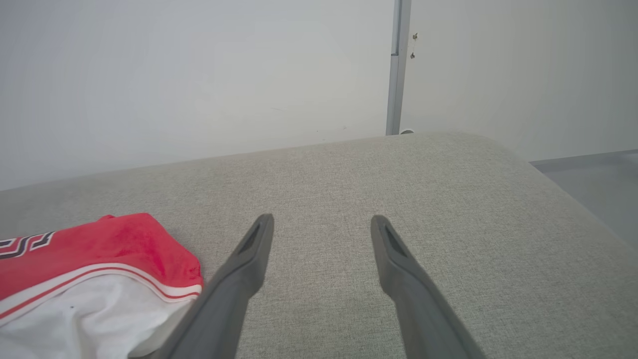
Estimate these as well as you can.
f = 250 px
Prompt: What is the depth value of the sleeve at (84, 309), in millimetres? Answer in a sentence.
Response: In camera coordinates, the sleeve at (84, 309) has a depth of 152 mm.

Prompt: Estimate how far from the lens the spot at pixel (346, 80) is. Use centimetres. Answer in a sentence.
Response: The range from the camera to the spot at pixel (346, 80) is 52.2 cm.

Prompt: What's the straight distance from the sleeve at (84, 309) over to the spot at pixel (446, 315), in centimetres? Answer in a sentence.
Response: The spot at pixel (446, 315) lies at a distance from the sleeve at (84, 309) of about 21.0 cm.

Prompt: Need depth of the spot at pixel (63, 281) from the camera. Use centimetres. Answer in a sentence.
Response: The spot at pixel (63, 281) lies at roughly 16.2 cm from the camera.

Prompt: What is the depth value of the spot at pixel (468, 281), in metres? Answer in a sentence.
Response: From the viewpoint of this photo, the spot at pixel (468, 281) is 0.200 m away.

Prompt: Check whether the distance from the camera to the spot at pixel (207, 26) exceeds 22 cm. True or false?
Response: true

